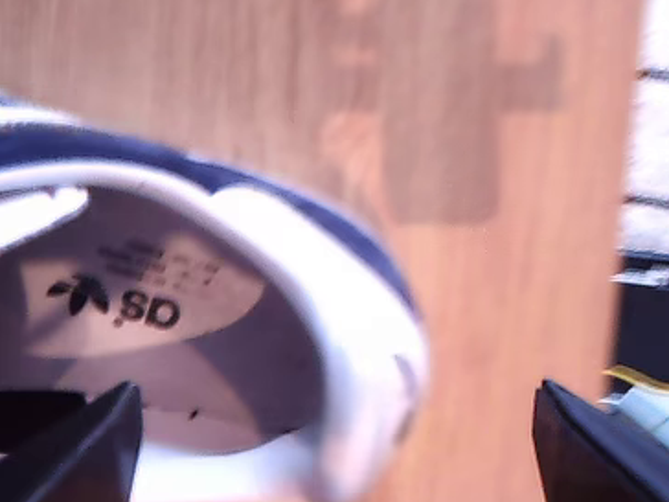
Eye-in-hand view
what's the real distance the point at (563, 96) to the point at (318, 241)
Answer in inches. 4.0 inches
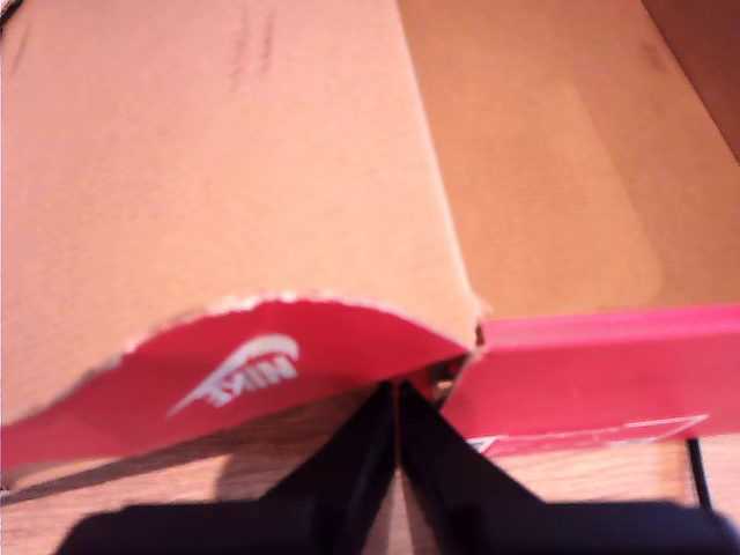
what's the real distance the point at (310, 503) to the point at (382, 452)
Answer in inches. 1.8 inches
